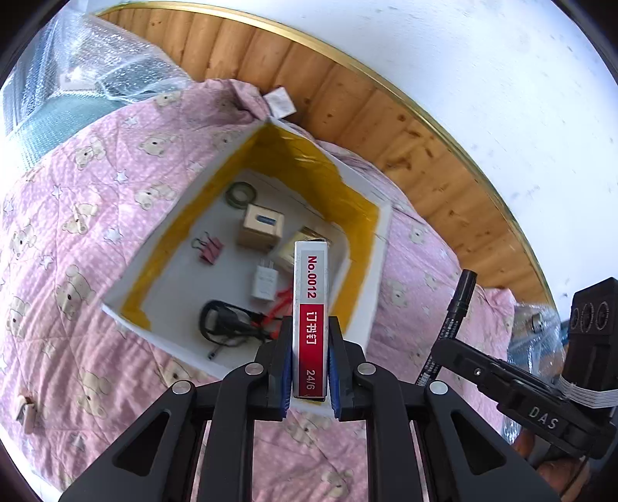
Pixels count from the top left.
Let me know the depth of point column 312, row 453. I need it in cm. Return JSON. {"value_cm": 24.0}
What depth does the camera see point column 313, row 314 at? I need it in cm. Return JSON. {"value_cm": 9.7}
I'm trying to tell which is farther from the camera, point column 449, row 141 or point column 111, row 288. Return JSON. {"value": "point column 449, row 141"}
